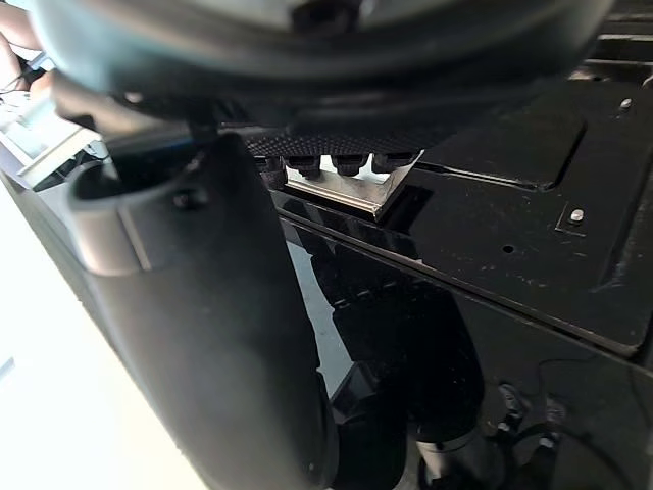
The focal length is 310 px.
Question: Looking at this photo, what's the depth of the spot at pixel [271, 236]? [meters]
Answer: The distance from the camera to the spot at pixel [271, 236] is 0.063 m.

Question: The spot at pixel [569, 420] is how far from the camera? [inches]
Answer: The estimated depth of the spot at pixel [569, 420] from the camera is 4.1 in.

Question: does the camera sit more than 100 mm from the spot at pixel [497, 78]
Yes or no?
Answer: No.

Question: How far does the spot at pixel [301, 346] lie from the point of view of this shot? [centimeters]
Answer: Measured from the camera, the spot at pixel [301, 346] is 7.1 cm away.

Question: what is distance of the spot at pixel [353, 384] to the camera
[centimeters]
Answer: In camera coordinates, the spot at pixel [353, 384] has a depth of 13.8 cm.

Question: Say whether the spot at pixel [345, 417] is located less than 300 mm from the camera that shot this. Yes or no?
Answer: Yes.

